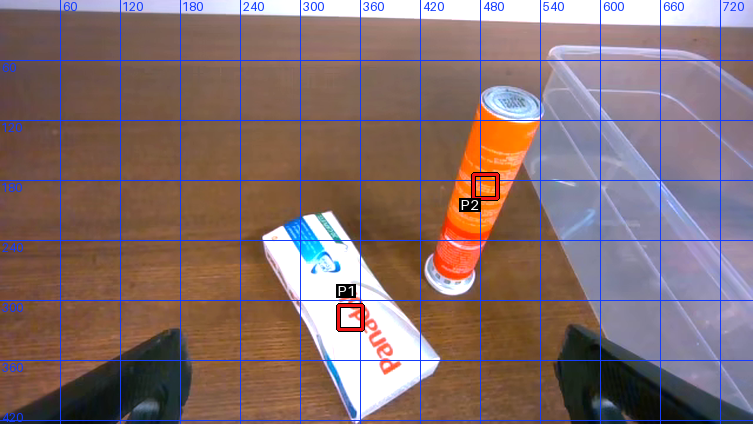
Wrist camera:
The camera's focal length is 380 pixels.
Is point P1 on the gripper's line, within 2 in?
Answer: No
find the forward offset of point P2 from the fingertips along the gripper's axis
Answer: It's 4.0 in.
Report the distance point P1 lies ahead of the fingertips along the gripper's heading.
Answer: Point P1: 3.6 in.
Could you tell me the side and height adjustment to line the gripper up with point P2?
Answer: Move 2.1 in right and 0.1 in up.
